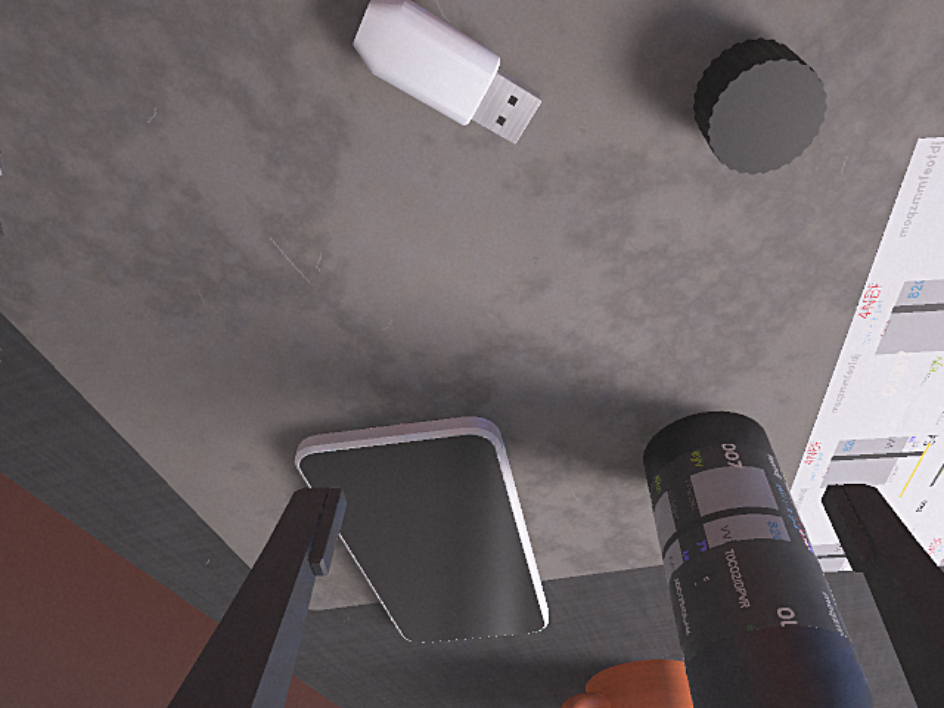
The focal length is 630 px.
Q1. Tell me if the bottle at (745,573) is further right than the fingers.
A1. Yes.

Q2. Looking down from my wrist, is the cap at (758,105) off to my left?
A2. No.

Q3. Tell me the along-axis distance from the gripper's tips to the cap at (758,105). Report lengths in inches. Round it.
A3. 3

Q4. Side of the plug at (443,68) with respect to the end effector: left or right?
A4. left

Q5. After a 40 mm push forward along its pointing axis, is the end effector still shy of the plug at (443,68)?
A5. Yes.

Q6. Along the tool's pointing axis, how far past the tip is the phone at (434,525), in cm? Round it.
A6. 8

